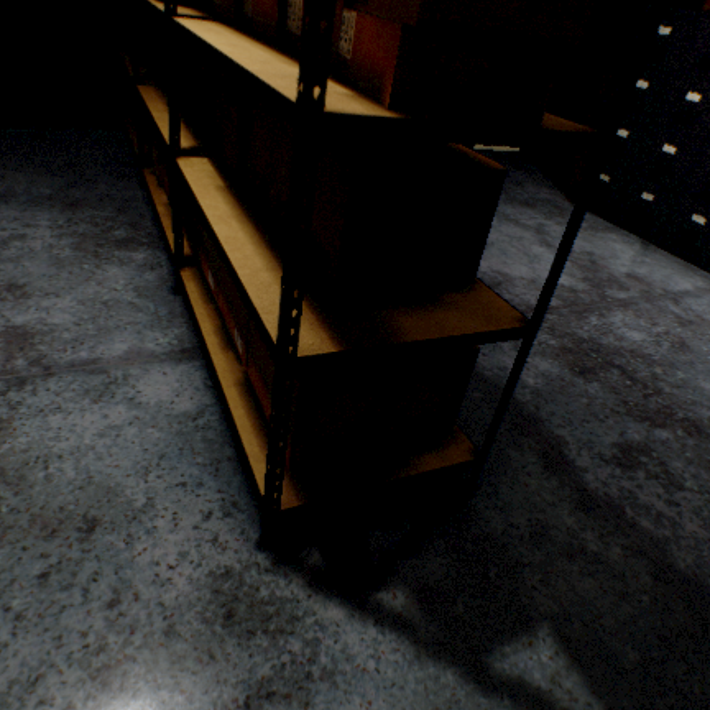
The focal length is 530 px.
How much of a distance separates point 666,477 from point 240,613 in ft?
4.35

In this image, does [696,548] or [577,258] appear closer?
[696,548]

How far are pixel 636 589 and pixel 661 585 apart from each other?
0.24 ft

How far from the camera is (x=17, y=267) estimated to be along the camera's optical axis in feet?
6.80

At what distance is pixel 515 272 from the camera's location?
278 cm

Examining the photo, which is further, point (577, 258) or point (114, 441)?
point (577, 258)

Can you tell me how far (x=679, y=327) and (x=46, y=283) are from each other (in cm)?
280

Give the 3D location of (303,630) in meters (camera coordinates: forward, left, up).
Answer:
(1.10, 0.10, -0.56)

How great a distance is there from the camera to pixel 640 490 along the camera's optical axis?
1.57 m

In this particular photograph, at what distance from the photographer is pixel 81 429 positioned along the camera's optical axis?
144cm

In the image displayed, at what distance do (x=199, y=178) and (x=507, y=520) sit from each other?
1.36 m

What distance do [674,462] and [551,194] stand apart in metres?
3.05

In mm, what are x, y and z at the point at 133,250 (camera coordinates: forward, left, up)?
(2331, 976, 467)

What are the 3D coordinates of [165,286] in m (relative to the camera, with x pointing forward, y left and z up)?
(2.12, 0.76, 0.28)

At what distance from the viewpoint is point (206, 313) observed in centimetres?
180

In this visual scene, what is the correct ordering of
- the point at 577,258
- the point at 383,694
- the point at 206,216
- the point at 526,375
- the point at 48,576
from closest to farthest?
the point at 383,694 < the point at 48,576 < the point at 206,216 < the point at 526,375 < the point at 577,258

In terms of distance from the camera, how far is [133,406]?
5.07 ft

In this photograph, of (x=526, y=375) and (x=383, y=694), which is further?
(x=526, y=375)

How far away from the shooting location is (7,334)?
5.67ft

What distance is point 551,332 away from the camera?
2290 mm

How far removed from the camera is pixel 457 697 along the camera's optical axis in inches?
40.7

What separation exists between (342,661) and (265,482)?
0.38m

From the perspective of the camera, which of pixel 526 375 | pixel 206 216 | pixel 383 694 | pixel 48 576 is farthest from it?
pixel 526 375
